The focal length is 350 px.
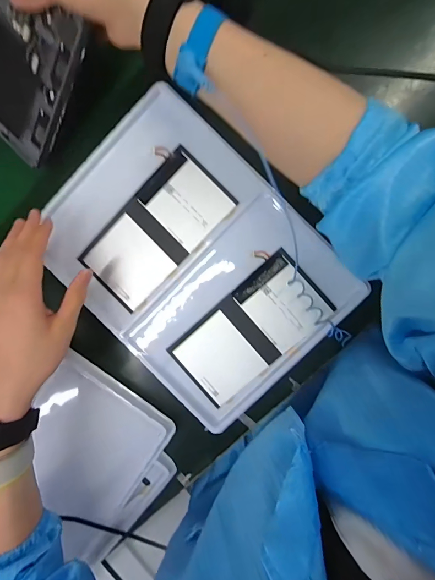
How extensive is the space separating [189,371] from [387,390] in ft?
0.688

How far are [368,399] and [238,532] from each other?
0.141m

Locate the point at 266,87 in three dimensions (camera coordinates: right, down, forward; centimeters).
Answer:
(3.9, -15.9, 27.1)

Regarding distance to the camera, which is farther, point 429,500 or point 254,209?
point 254,209

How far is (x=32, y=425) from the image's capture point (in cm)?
31.6

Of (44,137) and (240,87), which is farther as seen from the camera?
(44,137)

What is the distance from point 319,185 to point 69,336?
0.871ft

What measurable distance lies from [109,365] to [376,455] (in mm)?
332

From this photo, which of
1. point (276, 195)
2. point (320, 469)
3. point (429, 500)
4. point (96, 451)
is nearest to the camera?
point (429, 500)

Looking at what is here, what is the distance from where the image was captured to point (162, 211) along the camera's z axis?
1.268 feet

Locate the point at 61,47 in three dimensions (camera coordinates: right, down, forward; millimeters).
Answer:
(-148, -230, 328)

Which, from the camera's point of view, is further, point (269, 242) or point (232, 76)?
point (269, 242)

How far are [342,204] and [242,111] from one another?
117 mm

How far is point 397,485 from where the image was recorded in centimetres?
20.7

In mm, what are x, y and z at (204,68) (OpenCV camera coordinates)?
(-10, -176, 276)

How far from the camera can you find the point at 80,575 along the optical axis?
0.338 m

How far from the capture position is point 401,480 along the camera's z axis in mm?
207

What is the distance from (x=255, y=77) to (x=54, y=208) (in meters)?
0.257

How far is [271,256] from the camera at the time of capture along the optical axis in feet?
1.256

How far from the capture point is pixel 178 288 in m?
0.395

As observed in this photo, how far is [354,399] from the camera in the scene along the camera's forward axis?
287 millimetres

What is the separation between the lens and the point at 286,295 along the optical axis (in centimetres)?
38.2

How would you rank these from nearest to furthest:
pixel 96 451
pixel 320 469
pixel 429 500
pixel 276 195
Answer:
pixel 429 500 < pixel 320 469 < pixel 276 195 < pixel 96 451
